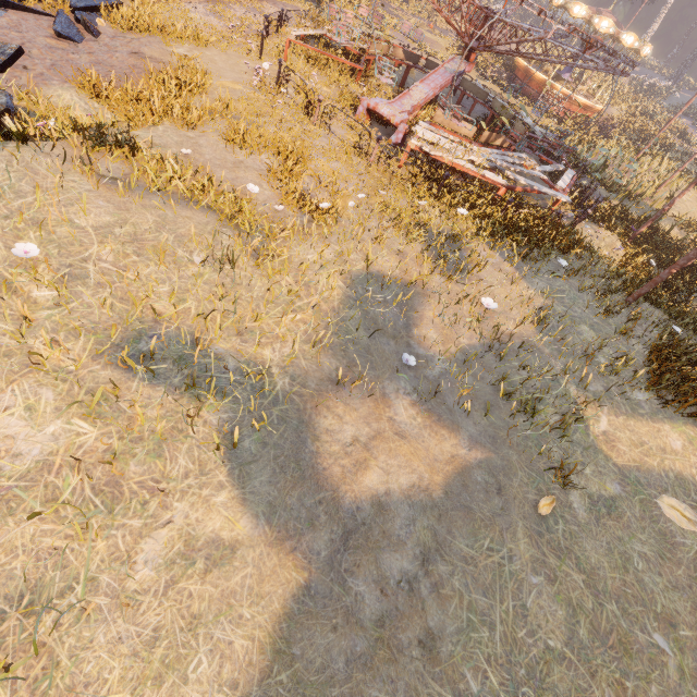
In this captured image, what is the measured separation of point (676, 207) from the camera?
18875mm

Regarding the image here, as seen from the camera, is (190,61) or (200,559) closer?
(200,559)

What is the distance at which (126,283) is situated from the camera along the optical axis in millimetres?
4133

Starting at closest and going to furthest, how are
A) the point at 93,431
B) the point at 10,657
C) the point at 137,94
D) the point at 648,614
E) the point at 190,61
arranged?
1. the point at 10,657
2. the point at 93,431
3. the point at 648,614
4. the point at 137,94
5. the point at 190,61

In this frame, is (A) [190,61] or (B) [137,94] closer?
(B) [137,94]

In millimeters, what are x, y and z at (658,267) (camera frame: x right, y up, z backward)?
(12127, 3176, -13641)

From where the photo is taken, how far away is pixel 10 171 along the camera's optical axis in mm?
4426

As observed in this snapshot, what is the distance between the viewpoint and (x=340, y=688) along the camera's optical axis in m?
2.70

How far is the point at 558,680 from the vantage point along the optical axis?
322 centimetres

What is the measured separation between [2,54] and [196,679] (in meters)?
11.3

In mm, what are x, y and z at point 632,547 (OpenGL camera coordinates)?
(3606, -2526, -4430)

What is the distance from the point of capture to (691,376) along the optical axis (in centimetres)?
665

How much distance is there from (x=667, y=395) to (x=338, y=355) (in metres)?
6.26

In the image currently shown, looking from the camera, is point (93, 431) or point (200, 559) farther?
point (93, 431)

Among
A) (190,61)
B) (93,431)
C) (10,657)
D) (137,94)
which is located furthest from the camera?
(190,61)

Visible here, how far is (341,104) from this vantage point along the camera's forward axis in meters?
11.2

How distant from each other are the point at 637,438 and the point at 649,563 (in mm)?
2053

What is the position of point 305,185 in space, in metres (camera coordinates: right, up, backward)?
(-0.96, 3.64, -7.79)

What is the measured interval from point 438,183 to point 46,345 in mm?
9936

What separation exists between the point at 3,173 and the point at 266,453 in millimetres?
4817

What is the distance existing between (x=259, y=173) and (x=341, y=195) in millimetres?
1936

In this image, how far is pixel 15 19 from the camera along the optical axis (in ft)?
27.3

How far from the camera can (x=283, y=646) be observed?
2.73 metres
